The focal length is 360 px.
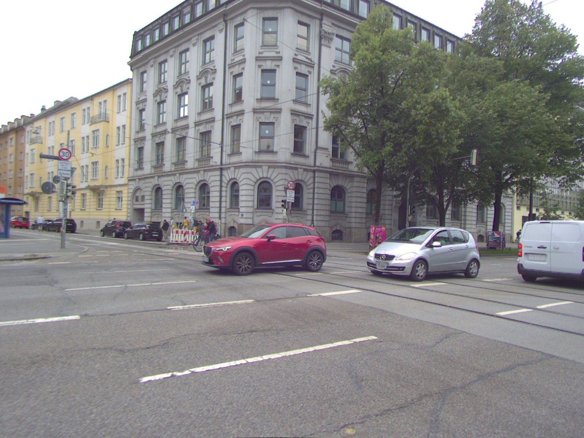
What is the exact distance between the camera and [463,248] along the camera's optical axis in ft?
38.0

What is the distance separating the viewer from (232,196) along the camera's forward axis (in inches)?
1225

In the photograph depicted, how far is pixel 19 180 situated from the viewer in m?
62.3

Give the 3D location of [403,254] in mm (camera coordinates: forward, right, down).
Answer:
(10733, 3282, 1016)

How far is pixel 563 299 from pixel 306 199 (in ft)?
77.1

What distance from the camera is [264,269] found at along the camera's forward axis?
10.7m

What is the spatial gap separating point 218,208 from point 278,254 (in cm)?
2063

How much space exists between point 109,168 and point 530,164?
4348cm

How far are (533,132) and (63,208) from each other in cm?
5733

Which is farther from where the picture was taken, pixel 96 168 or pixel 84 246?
pixel 96 168

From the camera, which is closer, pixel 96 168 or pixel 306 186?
pixel 306 186

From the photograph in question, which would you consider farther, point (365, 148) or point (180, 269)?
point (365, 148)

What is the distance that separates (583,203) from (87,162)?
57807 mm

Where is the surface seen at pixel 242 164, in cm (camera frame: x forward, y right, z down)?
(2924, -408, -427)

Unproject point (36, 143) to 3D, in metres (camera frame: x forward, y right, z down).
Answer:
(56.27, -41.05, -11.70)

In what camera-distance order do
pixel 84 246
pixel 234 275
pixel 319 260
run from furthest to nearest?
1. pixel 84 246
2. pixel 319 260
3. pixel 234 275

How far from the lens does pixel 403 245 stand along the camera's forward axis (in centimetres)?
1089

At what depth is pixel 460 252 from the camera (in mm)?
11418

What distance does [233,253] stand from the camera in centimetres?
1065

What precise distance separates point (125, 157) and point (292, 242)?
121 feet

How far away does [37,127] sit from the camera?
189 feet

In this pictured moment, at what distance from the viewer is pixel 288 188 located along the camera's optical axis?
2352 cm

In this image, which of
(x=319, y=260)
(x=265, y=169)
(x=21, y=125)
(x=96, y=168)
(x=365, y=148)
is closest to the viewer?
(x=319, y=260)
